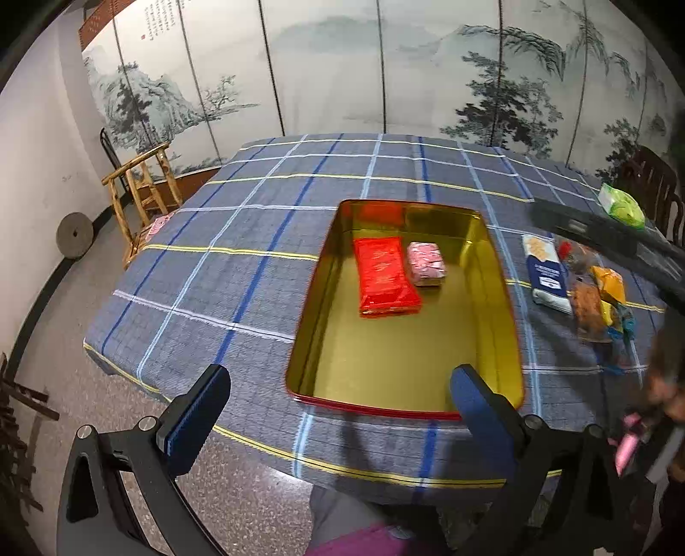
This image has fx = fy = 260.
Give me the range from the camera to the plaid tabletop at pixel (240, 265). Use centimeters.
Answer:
Its depth is about 32.4 cm.
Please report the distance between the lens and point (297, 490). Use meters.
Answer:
0.623 m, roughly.
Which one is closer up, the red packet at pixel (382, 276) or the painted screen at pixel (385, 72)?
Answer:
It's the red packet.
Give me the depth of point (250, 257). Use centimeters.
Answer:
33.3 cm or so.
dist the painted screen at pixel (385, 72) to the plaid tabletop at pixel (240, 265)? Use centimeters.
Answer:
roughly 105.5 cm
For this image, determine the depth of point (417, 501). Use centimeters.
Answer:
Point (417, 501) sits about 15.6 cm away.
